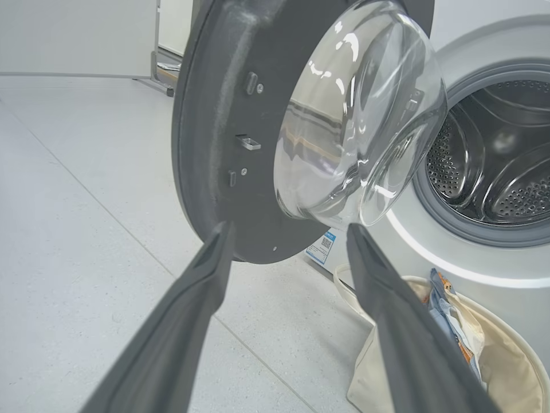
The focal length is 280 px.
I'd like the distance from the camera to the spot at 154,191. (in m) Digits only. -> 0.988
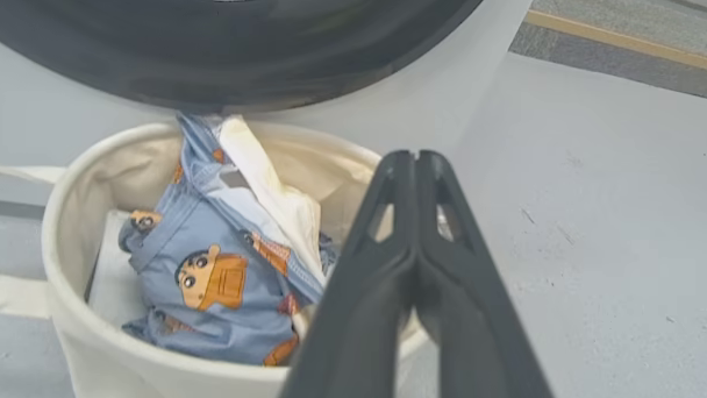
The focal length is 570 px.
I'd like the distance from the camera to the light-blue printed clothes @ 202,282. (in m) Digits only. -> 0.442
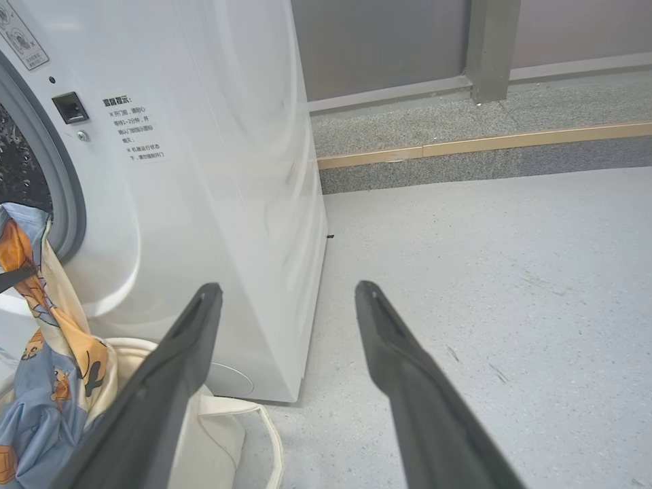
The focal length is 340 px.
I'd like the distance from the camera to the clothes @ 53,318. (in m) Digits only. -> 0.356
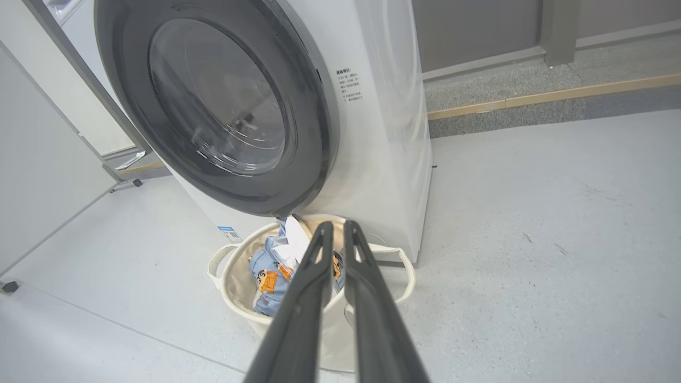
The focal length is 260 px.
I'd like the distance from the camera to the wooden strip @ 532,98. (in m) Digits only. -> 0.868
